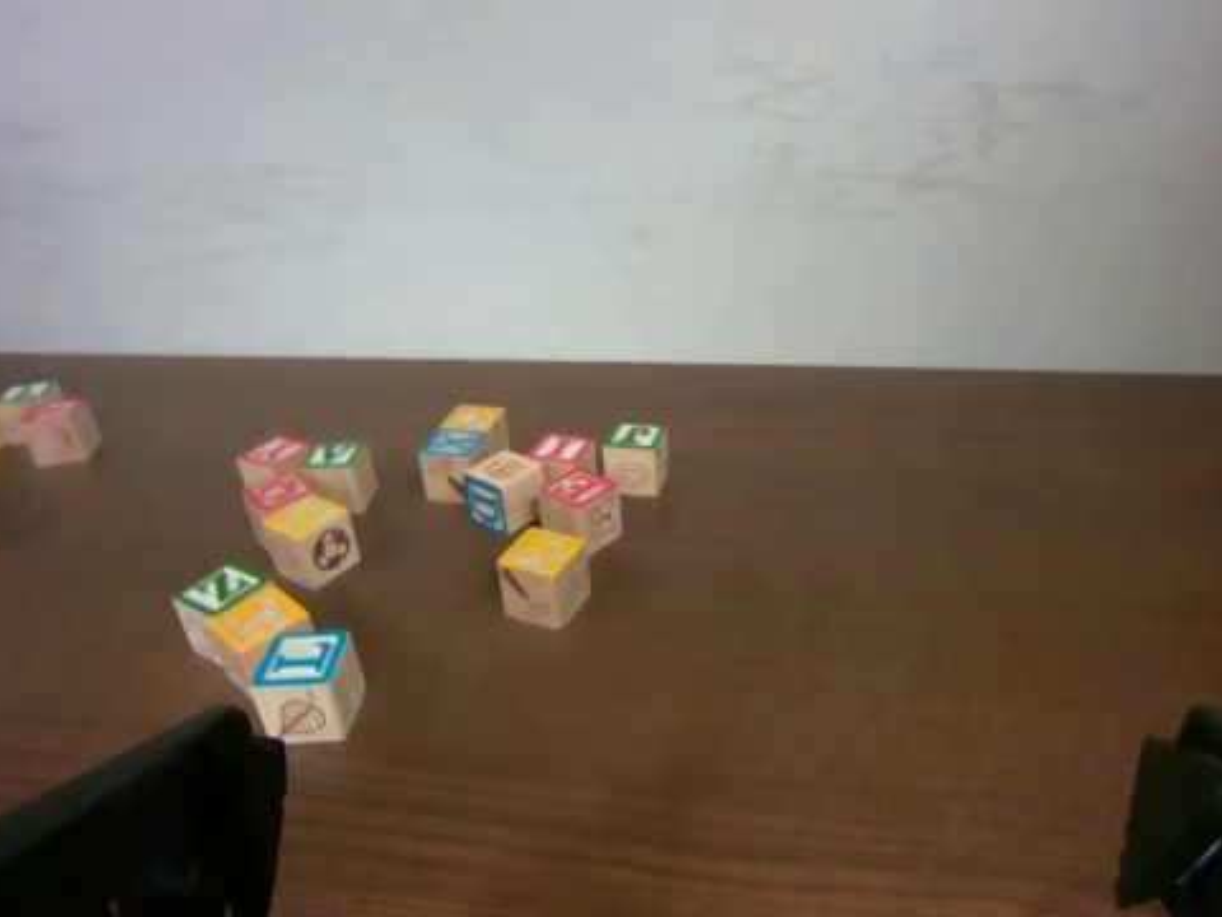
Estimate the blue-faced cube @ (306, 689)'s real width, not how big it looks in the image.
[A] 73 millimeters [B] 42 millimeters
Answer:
B
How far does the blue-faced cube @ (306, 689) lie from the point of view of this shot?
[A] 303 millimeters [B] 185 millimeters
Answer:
A
